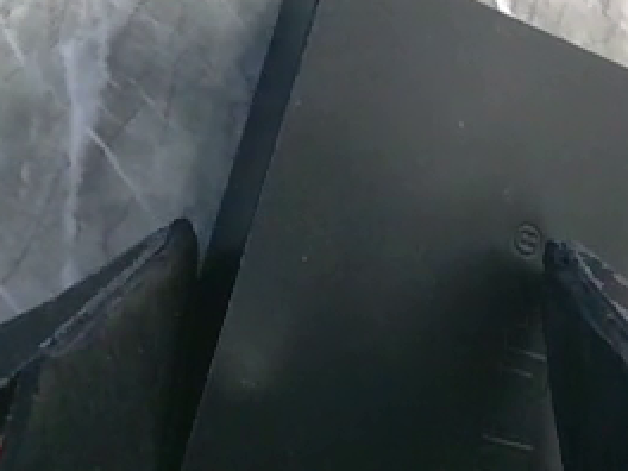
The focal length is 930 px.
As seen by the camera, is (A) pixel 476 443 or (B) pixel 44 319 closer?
(B) pixel 44 319

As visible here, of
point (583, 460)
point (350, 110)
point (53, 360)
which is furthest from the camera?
point (350, 110)

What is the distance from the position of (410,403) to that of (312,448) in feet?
0.053

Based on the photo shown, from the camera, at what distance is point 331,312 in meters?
0.139

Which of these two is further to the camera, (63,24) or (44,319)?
(63,24)

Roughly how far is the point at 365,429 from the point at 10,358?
59 mm

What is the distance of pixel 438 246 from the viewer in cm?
14.5

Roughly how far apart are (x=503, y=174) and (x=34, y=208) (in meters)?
0.075

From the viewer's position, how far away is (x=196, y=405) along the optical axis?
133 mm

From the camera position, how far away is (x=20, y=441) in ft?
0.288

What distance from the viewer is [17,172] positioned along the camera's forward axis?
5.94 inches

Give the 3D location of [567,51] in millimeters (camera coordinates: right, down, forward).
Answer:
(43, -31, 154)

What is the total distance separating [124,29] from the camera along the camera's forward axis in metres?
0.157

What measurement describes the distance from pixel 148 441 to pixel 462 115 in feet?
0.221

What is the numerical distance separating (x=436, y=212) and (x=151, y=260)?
0.044 meters

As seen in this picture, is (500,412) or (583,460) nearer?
(583,460)

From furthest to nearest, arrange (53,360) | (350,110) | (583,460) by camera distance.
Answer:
(350,110) > (583,460) > (53,360)

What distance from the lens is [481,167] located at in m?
0.148

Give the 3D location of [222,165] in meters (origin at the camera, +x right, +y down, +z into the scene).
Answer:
(-0.015, -0.012, 0.161)

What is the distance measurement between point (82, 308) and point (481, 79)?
0.073 m

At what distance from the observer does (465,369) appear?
0.477ft

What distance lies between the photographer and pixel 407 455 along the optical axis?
5.58 inches

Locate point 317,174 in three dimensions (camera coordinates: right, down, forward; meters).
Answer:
(0.001, -0.009, 0.139)
